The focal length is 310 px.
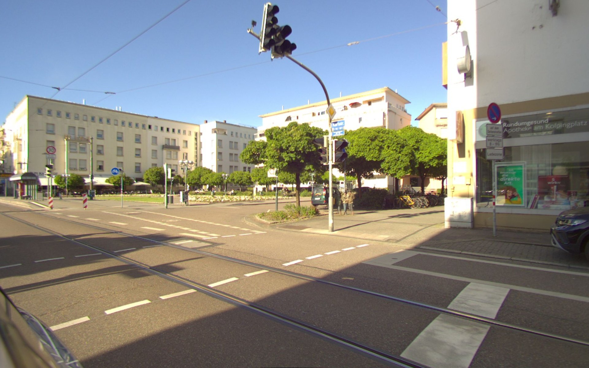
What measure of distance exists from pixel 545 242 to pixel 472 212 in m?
2.46

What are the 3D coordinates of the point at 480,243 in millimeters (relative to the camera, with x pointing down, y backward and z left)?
(1501, -7795, -4860)

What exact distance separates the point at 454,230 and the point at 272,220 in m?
7.39

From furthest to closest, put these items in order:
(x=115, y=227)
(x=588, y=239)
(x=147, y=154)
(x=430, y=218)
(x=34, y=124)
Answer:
(x=147, y=154) > (x=34, y=124) > (x=430, y=218) > (x=115, y=227) > (x=588, y=239)

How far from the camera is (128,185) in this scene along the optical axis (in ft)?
208

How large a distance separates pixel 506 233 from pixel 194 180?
2349 inches

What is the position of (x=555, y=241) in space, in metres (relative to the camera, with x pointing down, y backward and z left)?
(1.39, -7.44, -6.46)

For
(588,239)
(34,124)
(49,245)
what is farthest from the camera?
(34,124)

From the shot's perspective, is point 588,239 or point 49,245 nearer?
point 588,239

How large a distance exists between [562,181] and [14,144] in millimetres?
83805

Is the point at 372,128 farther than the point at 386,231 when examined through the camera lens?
Yes

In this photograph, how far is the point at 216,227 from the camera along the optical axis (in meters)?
12.1

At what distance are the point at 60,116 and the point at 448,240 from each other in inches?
2920

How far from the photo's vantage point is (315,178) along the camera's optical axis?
45069 mm

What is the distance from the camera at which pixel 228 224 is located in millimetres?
13266

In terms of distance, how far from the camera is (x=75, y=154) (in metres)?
61.9

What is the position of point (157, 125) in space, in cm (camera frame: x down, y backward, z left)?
(-1377, -7564, 3274)

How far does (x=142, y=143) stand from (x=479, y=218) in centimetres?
7578

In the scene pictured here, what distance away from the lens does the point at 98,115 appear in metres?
65.9

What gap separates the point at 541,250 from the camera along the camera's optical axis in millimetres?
6903

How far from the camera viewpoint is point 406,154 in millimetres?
19442

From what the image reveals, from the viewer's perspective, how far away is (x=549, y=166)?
948 centimetres

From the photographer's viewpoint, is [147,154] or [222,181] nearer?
[222,181]
